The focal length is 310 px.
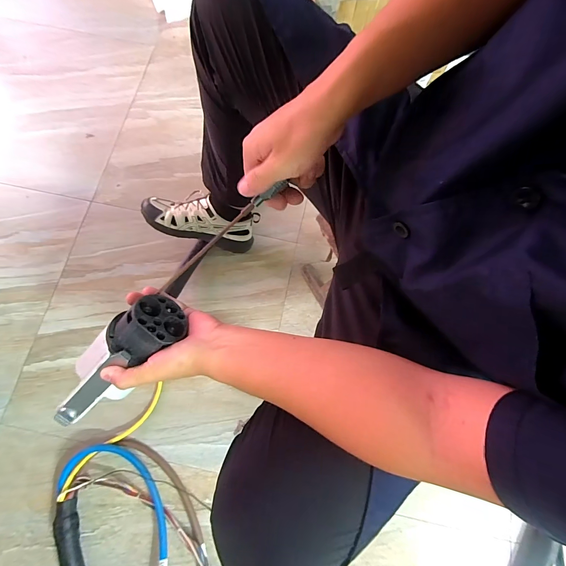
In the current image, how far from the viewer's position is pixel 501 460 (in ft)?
0.662

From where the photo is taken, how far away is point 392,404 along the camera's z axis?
253mm

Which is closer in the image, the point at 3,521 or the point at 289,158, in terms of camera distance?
the point at 289,158

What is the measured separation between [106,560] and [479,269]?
37.20 inches

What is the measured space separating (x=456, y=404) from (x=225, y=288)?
0.680 metres

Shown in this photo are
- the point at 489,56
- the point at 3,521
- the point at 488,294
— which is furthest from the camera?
the point at 3,521

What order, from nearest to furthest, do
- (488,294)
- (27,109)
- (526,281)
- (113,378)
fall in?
(526,281), (488,294), (113,378), (27,109)

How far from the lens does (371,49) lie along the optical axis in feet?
0.790

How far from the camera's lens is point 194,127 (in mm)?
985

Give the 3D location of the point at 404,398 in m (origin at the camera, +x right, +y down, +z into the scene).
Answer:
(0.098, 0.094, 0.256)

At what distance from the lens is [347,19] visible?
0.725 m

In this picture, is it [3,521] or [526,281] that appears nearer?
[526,281]

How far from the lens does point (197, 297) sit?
839 mm

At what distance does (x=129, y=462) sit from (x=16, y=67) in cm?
133.1

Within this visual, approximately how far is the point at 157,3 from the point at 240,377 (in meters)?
1.456

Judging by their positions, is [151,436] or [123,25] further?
[123,25]

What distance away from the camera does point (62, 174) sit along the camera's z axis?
3.119 feet

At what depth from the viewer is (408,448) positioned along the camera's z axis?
0.776 feet

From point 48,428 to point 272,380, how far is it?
76.2 centimetres

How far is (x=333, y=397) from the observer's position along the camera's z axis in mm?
264

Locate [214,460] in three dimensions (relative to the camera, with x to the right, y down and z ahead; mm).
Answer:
(-161, 421, 745)

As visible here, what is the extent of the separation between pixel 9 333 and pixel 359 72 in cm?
100.8

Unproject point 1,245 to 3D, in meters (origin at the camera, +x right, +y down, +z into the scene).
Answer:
(-0.793, -0.105, 0.887)
